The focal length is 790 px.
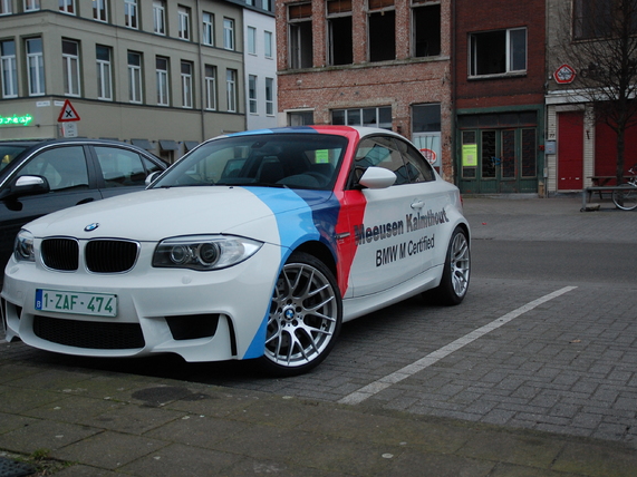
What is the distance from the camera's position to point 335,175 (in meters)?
5.67

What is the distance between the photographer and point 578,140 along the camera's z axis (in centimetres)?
2773

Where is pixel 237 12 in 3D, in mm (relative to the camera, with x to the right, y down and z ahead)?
(-4962, -13763, 48158)

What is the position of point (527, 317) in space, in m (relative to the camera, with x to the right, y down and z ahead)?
(1.79, 0.68, 6.80)

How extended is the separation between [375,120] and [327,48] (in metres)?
3.92

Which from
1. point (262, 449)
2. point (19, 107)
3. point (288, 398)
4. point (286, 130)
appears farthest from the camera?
point (19, 107)

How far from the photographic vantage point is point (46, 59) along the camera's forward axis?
1392 inches

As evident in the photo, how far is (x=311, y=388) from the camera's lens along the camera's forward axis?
4.59m

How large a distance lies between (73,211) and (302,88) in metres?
29.1

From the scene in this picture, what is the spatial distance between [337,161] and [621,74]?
64.1ft

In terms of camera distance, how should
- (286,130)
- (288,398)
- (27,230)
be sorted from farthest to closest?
1. (286,130)
2. (27,230)
3. (288,398)

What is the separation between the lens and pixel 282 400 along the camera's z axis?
13.2ft

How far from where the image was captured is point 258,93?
5054 cm

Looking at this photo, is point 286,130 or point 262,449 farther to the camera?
point 286,130

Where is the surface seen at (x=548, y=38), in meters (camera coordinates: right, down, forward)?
(8.18, -7.12, 28.15)

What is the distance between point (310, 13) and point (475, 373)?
99.9 ft

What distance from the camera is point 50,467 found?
10.2 feet

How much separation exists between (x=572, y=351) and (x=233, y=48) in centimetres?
4468

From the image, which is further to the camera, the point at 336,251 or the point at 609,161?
the point at 609,161

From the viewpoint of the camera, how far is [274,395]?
420 cm

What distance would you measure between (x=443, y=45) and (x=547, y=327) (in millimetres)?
25597

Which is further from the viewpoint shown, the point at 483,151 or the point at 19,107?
the point at 19,107

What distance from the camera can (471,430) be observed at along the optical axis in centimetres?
351
